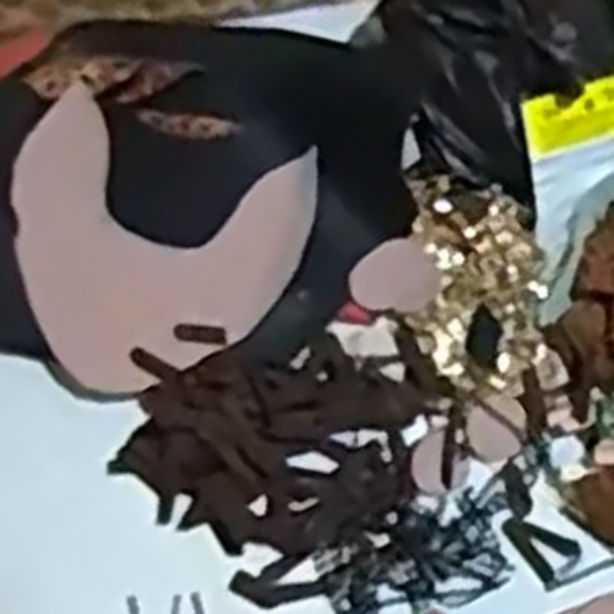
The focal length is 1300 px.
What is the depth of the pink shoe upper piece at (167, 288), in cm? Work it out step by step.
Edges: (85, 87), (85, 391)
True size ≈ 16.6 cm
Size in pixels = 391 − 87 = 304 px
Depth = focal length × true size ÷ size in pixels = 1300 × 16.6 ÷ 304 = 71.0 cm
